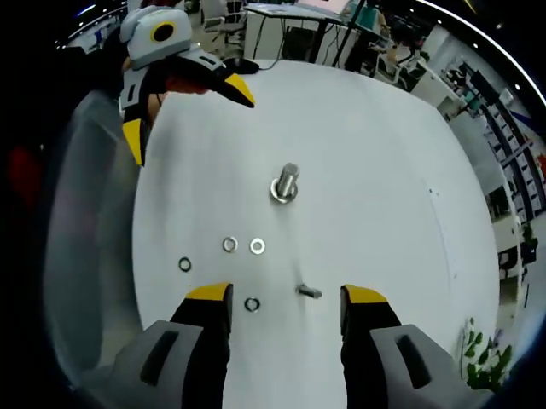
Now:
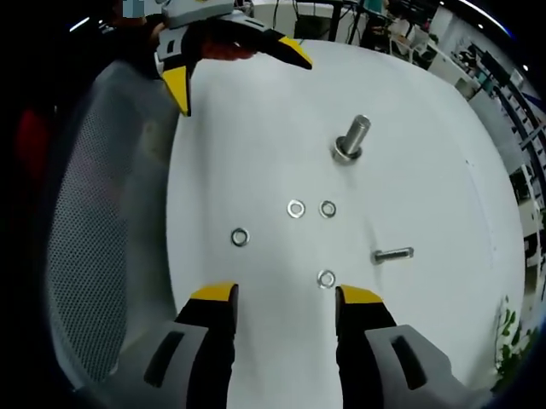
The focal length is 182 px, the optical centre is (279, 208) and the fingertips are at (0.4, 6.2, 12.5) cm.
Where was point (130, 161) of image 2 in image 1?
[105, 190]
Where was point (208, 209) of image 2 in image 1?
[164, 239]
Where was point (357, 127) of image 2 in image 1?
[286, 174]
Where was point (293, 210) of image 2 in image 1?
[227, 245]
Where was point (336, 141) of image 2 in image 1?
[273, 182]
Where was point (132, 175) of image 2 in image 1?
[105, 203]
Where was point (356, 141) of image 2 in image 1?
[288, 186]
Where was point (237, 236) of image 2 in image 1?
[183, 263]
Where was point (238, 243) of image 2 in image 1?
[184, 268]
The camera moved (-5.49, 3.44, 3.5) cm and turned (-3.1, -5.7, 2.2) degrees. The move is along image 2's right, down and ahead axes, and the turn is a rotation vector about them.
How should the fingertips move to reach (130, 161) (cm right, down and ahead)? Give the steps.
Match in image 1: (105, 190)
Lens distortion: too large to triangulate
Depth ≈ 17.1 cm
Right of the camera ≈ -19.3 cm
Down from the camera ≈ -6.1 cm
Offset = (right, down, depth) - fingertips = (-19.3, -6.1, 17.1) - (0.4, 6.2, 12.5) = (-19.7, -12.3, 4.6) cm
Between the fingers? no
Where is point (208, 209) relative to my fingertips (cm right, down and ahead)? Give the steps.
Match in image 1: (164, 239)
Lens distortion: too large to triangulate
Depth ≈ 18.8 cm
Right of the camera ≈ -7.7 cm
Down from the camera ≈ 0.1 cm
Offset = (right, down, depth) - fingertips = (-7.7, 0.1, 18.8) - (0.4, 6.2, 12.5) = (-8.1, -6.1, 6.3) cm
Between the fingers? no
